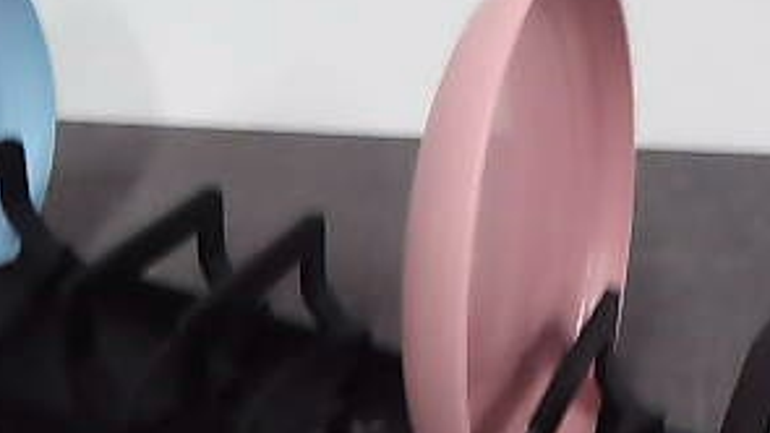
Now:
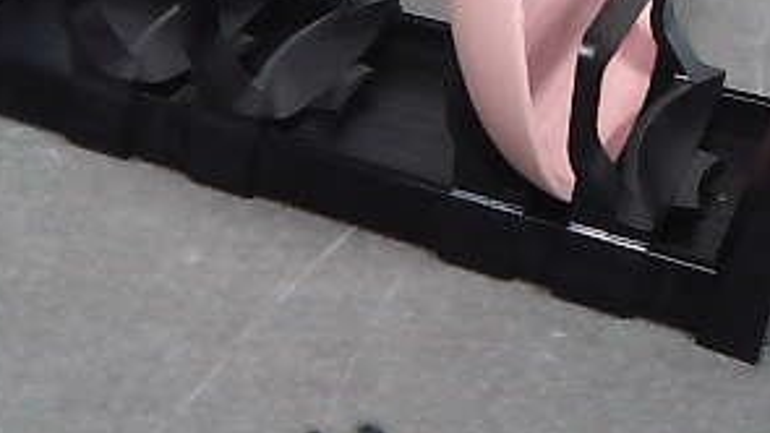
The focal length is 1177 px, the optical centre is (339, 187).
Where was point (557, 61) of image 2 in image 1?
[510, 414]
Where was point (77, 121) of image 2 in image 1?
out of view
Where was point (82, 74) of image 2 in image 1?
[81, 415]
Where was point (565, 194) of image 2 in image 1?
out of view
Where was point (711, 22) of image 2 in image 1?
[656, 343]
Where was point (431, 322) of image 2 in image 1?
out of view
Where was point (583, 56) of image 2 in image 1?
out of view
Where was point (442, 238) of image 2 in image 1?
out of view
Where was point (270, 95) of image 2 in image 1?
out of view
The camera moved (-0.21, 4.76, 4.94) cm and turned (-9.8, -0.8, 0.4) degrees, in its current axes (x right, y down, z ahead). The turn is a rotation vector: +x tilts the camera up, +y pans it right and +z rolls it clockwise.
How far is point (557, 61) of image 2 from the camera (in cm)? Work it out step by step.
Match in image 1: (510, 414)
Lens distortion: small
Without the rotation = (510, 414) rotated by (9.8, 0.8, -0.4) degrees = (525, 209)
Parallax in y = 209 − 61 = 148 px
Pixels from centre = 209 − 187 = 22 px
Depth = (focal length × move down − pixels from centre × move ahead) ÷ parallax = (1177 × 4.76 − 22 × 4.94) ÷ 148 = (5602.52 − 108.68) ÷ 148 = 5493.84 ÷ 148 = 37.1 cm
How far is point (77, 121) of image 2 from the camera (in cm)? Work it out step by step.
Match in image 1: out of view, so can't triangulate
Depth ≈ 39.1 cm
